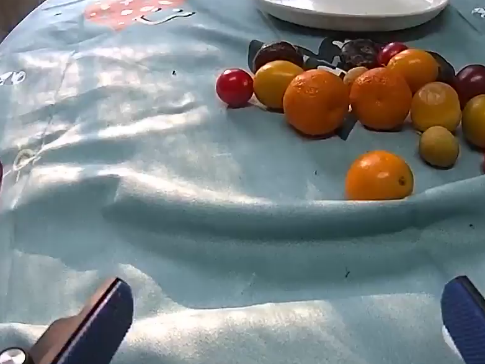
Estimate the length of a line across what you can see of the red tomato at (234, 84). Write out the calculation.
Physical span ≈ 3.0 cm
Edge pixels: (234, 69), (234, 106)
Span in the image = 106 - 69 = 37 px
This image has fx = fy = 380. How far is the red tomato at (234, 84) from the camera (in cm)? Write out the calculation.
Distance = focal length · physical span / span in the image = 380 · 3.0 / 37 = 30.8 cm
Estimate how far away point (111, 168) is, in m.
0.253
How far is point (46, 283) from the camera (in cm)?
18.9
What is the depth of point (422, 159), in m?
0.247
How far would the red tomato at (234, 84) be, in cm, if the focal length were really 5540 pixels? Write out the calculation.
Distance = focal length · physical span / span in the image = 5540 · 3.0 / 37 = 449.2 cm
